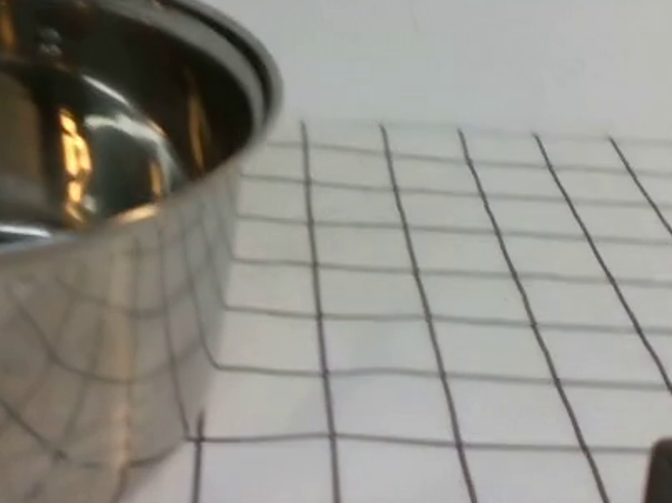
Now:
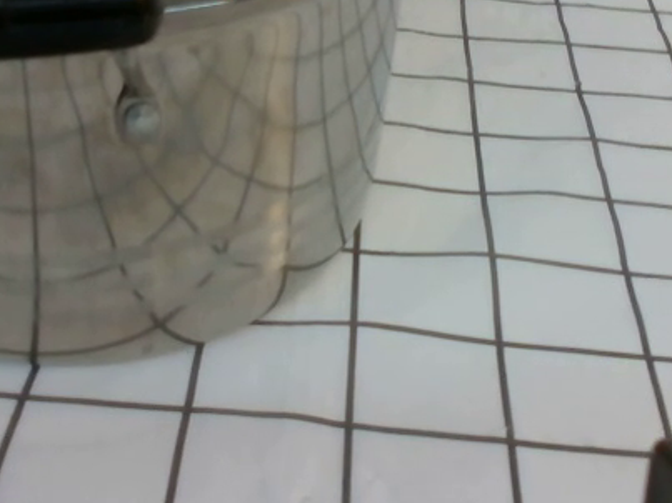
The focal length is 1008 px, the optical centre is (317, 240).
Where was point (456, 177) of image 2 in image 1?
[298, 359]
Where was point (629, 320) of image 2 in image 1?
[462, 492]
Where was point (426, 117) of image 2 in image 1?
[272, 302]
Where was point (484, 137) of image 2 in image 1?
[327, 319]
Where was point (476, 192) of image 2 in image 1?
[318, 373]
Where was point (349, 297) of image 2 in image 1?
[190, 489]
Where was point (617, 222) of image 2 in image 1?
[450, 395]
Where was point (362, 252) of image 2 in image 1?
[205, 440]
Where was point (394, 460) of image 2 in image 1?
out of view
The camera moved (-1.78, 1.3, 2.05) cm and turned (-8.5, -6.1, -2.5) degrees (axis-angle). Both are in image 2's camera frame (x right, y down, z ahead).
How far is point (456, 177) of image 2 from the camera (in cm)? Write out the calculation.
In image 1: (298, 359)
Lens distortion: small
Without the rotation = (298, 359) rotated by (8.5, 6.1, 2.5) degrees = (404, 210)
Parallax in x = 404 − 456 = -52 px
Pixels from centre = 404 − 317 = 87 px
Depth = (focal length × move right − pixels from centre × move ahead) / parallax = (1008 × (-1.78) − 87 × 2.05) / (-52) = (-1794.24 − 178.35) / (-52) = -1972.59 / (-52) = 37.9 cm
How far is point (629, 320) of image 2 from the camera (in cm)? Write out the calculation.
In image 1: (462, 492)
Lens distortion: small
Without the rotation = (462, 492) rotated by (8.5, 6.1, 2.5) degrees = (561, 349)
Parallax in x = 561 − 629 = -68 px
Pixels from centre = 561 − 317 = 244 px
Depth = (focal length × move right − pixels from centre × move ahead) / parallax = (1008 × (-1.78) − 244 × 2.05) / (-68) = (-1794.24 − 500.2) / (-68) = -2294.44 / (-68) = 33.7 cm
